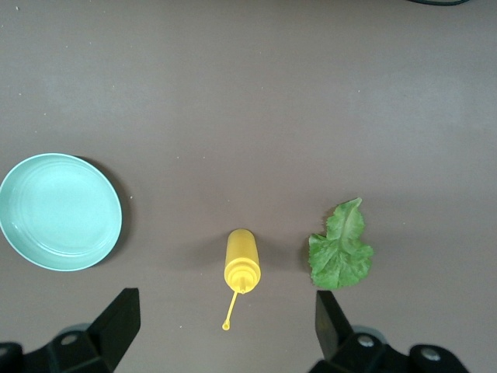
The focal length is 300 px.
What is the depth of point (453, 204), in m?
0.533
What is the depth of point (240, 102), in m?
0.488
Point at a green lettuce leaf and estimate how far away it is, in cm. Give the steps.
Position in the image: (341, 251)
Edge pixels: (308, 252), (360, 240)
Apparent span = √((360 − 308)² + (252 − 240)²) = 53 px
Actual span ≈ 9.1 cm
Depth = focal length × actual span ÷ apparent span = 300 × 9.1 ÷ 53 = 51.5 cm
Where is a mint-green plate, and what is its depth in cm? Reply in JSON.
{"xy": [61, 212], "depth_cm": 50.5}
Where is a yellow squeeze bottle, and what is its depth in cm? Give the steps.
Position in the image: (241, 260)
Edge pixels: (224, 279), (259, 280)
Apparent span = √((259 − 224)² + (280 − 279)²) = 35 px
Actual span ≈ 4.5 cm
Depth = focal length × actual span ÷ apparent span = 300 × 4.5 ÷ 35 = 38.6 cm
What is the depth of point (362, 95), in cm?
49.3
